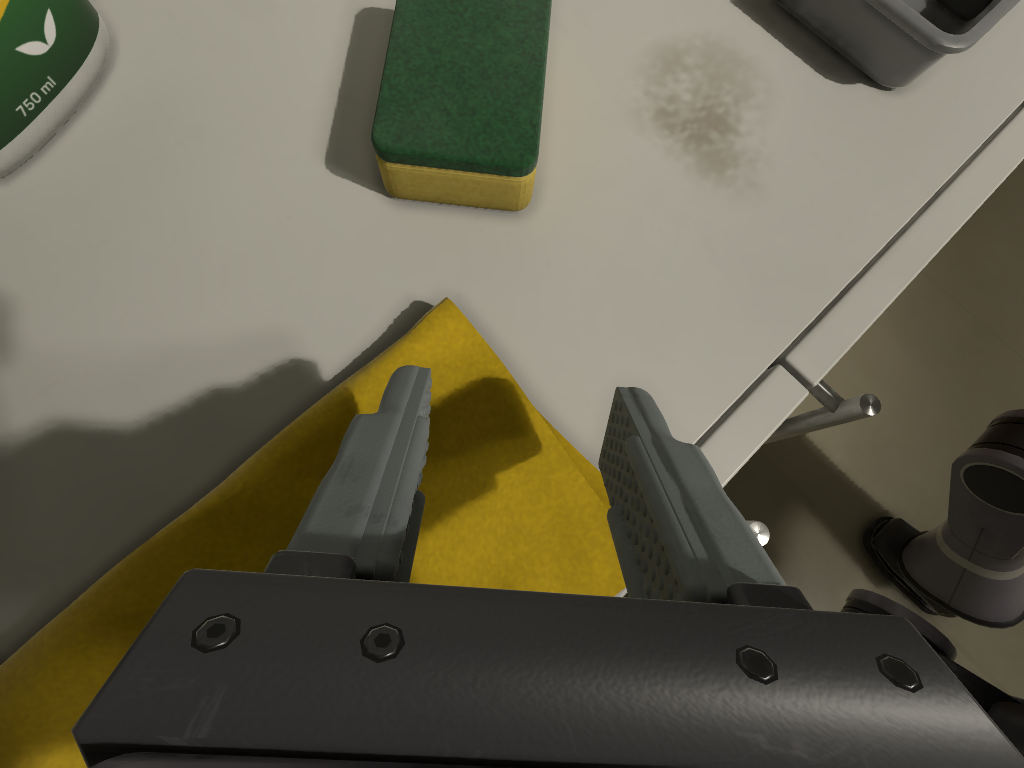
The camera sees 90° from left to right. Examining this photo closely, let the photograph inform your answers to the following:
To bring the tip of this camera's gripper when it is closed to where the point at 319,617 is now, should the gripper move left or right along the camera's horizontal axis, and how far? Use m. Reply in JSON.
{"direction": "left", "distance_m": 0.024}

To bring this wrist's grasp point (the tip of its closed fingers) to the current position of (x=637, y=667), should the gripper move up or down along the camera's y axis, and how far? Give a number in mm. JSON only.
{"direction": "down", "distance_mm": 22}

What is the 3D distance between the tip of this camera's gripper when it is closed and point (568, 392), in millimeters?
57

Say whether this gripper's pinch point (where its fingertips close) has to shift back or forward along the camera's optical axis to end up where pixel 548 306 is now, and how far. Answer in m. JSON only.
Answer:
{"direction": "forward", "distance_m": 0.062}

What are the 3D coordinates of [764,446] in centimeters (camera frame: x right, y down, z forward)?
(51.2, 12.7, 103.3)

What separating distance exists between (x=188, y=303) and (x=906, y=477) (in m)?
1.27

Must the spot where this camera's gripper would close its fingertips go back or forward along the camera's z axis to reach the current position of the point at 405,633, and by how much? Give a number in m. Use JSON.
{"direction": "back", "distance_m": 0.095}

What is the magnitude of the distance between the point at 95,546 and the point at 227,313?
0.10 metres

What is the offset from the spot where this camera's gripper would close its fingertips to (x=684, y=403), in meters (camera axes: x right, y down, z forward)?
(0.068, -0.002, 0.055)

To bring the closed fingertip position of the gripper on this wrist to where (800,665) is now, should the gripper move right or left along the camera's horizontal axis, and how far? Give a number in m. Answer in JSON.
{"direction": "right", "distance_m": 0.032}

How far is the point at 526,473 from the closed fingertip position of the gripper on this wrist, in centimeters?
4.1

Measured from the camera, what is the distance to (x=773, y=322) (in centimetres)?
22.0

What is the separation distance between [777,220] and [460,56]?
6.13 inches

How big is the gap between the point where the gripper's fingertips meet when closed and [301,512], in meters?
0.09

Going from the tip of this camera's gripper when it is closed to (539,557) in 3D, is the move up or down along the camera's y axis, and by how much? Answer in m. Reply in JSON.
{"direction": "down", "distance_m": 0.051}

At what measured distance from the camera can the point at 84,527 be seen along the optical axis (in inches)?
7.18

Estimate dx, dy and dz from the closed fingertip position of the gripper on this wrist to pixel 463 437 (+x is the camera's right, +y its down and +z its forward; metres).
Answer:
(-0.020, 0.010, 0.036)

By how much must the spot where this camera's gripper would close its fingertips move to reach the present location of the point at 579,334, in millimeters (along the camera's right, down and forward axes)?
(26, -31, 59)

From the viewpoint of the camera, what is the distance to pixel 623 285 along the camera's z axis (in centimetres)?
22.0

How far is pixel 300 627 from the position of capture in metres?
0.06
